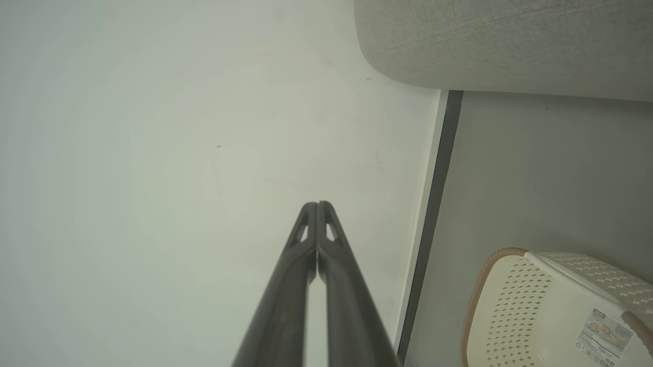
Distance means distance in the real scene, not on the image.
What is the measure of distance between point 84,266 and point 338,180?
2.355 ft

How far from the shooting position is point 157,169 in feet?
1.91

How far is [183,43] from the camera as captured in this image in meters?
0.50

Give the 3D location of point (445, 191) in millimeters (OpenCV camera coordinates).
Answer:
(339, -33, 705)

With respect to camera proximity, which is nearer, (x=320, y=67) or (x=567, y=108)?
(x=567, y=108)

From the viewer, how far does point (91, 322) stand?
2.295 feet

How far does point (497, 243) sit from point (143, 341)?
104.0cm

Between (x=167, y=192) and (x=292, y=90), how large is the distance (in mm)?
394

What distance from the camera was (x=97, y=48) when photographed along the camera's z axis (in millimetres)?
470

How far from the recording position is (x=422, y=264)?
2.638ft

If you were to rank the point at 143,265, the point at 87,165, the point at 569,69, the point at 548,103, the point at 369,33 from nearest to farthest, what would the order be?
the point at 569,69, the point at 369,33, the point at 548,103, the point at 87,165, the point at 143,265

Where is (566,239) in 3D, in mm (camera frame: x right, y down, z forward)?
(421, 65, 419)

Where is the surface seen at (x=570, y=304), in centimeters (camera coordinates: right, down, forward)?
(42.3, 17.6, 41.0)

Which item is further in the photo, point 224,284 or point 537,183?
point 224,284

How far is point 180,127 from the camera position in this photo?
557 millimetres

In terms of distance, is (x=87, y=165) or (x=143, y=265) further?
(x=143, y=265)

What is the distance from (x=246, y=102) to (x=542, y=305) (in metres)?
0.74

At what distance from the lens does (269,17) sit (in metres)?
0.51

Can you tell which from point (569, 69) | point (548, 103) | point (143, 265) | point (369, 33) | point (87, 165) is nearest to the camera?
point (569, 69)

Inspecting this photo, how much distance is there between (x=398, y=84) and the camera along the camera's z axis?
607 mm

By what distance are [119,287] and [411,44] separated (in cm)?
89.0

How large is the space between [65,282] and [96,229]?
0.20 metres

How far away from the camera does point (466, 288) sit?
638 millimetres
